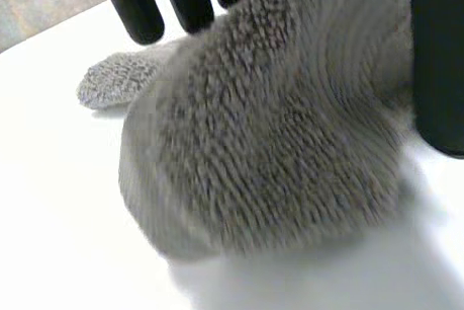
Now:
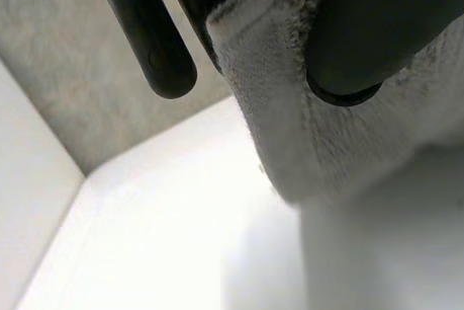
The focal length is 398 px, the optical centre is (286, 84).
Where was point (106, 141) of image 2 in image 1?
[5, 26]
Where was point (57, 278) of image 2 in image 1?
out of view
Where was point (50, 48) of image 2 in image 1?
out of view
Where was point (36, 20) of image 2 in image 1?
out of view
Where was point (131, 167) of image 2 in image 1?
[32, 51]
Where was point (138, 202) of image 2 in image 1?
[31, 81]
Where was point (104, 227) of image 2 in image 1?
out of view
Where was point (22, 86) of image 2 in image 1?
out of view
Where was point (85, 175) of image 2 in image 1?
out of view
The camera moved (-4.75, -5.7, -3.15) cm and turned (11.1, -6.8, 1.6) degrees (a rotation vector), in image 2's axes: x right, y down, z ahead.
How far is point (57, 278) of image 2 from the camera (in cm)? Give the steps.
In image 1: out of view, so can't triangulate
Depth ≈ 43.3 cm
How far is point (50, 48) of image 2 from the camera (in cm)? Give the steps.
In image 1: out of view, so can't triangulate
Depth ≈ 65.6 cm
